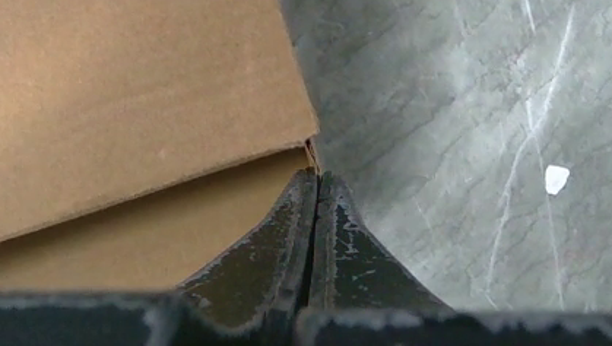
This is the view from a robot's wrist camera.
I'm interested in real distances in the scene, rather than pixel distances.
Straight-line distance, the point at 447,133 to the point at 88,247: 11.2 centimeters.
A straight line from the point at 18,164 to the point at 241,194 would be 6.8 centimeters long.
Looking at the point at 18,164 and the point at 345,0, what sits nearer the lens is the point at 18,164.
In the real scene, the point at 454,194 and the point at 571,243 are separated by 4.5 centimeters, point to point.
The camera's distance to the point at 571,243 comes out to 21.0 centimeters.
